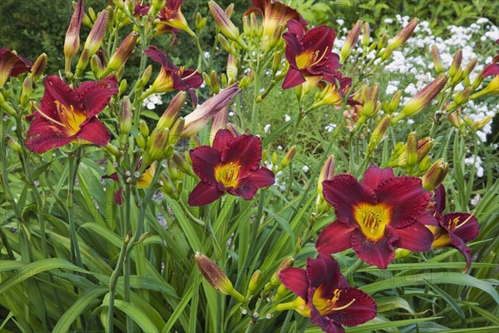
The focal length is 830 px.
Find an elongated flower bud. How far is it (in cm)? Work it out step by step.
Location: (209, 110)
Endpoints: (182, 133), (237, 86)
Size in pixels = √((237 - 182)² + (133 - 86)²) = 72 px
Physical size ≈ 8.6 cm
Depth = focal length × physical size / size in pixels = 830 × 8.6 / 72 = 99.1 cm
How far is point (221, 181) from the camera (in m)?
0.997
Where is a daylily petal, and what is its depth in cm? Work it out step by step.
Location: (345, 196)
Endpoints: (323, 189), (376, 202)
Size in pixels = √((376 - 323)² + (202 - 189)²) = 55 px
Physical size ≈ 6.1 cm
Depth = focal length × physical size / size in pixels = 830 × 6.1 / 55 = 92.1 cm
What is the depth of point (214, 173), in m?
0.993
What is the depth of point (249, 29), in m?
1.194
